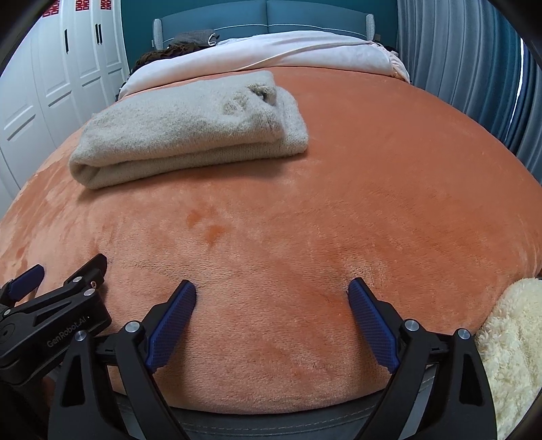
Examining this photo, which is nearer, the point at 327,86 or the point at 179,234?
the point at 179,234

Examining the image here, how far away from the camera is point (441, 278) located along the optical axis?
0.346 feet

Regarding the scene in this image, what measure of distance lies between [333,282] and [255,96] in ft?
0.520

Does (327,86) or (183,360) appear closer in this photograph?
(183,360)

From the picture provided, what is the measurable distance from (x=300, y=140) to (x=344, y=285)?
130 millimetres

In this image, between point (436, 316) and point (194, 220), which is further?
point (194, 220)

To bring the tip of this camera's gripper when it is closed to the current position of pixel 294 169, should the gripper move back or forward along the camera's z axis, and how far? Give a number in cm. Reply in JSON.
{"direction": "forward", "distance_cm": 4.6}

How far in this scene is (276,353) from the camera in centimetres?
8.6

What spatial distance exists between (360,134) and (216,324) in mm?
260

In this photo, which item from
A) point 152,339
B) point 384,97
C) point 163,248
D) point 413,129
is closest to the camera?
point 152,339

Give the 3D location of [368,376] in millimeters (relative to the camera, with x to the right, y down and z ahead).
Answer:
(47, 72, 77)

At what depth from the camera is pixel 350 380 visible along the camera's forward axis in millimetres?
77

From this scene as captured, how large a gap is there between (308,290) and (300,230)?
0.134ft

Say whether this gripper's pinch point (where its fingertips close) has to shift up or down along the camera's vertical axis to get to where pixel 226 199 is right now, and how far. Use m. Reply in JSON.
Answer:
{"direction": "up", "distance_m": 0.059}

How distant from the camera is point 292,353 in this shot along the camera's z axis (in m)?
0.086

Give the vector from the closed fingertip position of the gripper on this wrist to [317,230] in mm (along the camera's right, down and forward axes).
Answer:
(27, -36, 3)

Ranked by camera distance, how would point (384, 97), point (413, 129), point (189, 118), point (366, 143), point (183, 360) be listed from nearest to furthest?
point (183, 360), point (189, 118), point (366, 143), point (413, 129), point (384, 97)

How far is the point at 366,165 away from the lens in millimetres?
184

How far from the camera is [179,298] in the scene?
90 millimetres

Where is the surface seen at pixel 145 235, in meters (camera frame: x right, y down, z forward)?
(-0.091, 0.004, 0.129)

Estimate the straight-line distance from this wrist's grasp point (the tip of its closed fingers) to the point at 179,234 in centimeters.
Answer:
7.1

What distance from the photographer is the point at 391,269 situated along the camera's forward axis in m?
0.113

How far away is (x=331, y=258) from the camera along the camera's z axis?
4.69 inches

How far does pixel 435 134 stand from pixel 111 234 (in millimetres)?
503

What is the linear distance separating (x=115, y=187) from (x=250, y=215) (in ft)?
0.500

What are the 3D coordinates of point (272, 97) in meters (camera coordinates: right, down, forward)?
(-0.001, -0.120, 0.164)

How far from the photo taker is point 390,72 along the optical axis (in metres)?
0.879
